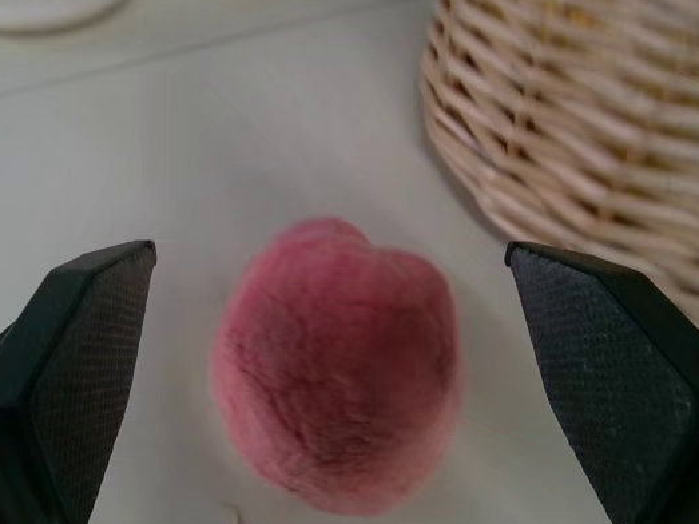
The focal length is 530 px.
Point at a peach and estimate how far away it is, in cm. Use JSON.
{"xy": [334, 364], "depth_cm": 10.7}
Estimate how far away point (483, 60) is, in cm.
15.9
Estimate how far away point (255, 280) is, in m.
0.125
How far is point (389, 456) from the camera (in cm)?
10.5
